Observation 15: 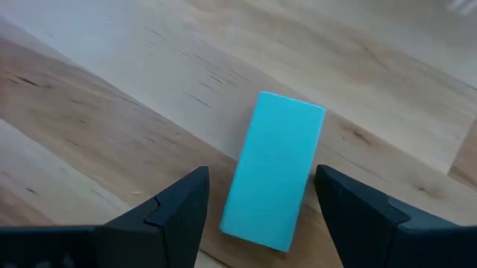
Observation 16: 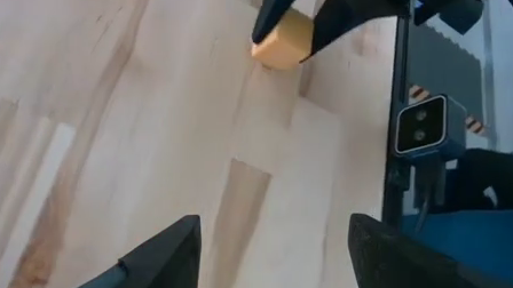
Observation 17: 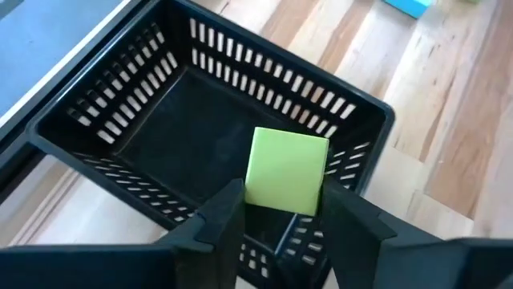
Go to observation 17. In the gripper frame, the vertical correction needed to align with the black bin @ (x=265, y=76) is four centimetres up.
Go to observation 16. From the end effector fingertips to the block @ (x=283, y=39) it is seventeen centimetres.
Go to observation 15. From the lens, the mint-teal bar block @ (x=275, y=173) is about ten centimetres away.
